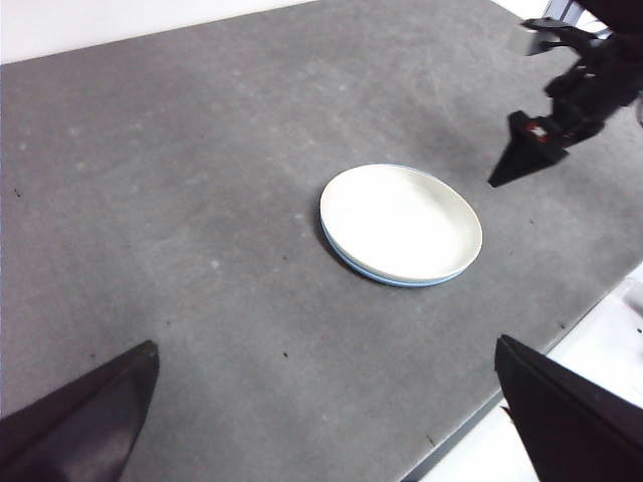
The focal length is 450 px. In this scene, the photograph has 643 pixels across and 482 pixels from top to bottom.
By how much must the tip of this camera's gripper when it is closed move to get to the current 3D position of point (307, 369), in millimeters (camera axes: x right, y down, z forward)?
(-22, 97, 330)

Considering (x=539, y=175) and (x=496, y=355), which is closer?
(x=496, y=355)

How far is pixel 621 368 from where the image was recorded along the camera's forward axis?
50.1 cm

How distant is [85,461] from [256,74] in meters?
0.747

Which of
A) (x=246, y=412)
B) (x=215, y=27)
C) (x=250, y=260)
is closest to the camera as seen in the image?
(x=246, y=412)

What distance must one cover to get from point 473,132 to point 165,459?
63.0cm

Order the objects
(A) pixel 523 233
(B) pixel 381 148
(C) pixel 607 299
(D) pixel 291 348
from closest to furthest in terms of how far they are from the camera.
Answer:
(D) pixel 291 348 < (C) pixel 607 299 < (A) pixel 523 233 < (B) pixel 381 148

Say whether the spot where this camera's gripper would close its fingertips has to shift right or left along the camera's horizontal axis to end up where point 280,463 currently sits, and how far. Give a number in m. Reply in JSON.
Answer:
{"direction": "left", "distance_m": 0.043}

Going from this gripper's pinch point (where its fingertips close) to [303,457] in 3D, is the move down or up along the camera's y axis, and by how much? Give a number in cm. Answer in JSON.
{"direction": "down", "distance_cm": 16.1}

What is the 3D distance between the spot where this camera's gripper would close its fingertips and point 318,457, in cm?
32.5

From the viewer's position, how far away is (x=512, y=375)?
110 millimetres

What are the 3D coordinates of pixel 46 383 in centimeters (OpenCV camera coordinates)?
(-25.5, 12.8, 41.3)

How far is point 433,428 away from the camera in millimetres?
434

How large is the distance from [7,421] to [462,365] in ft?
1.488

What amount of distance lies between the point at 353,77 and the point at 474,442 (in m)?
0.605

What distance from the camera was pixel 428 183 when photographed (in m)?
0.623

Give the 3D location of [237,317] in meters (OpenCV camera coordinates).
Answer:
(-0.096, 0.080, 0.478)

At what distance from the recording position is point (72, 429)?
88 mm

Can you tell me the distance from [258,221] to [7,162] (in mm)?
322

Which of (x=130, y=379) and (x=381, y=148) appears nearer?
(x=130, y=379)

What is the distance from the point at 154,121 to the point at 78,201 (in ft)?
0.562

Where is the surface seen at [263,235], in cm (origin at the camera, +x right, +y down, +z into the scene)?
(-7.9, -0.7, 55.2)

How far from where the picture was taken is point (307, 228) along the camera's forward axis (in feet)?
1.866

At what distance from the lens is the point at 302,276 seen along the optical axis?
1.709ft

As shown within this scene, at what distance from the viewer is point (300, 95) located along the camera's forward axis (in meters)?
0.742

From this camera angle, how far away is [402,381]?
0.459 metres

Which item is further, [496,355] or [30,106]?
[30,106]
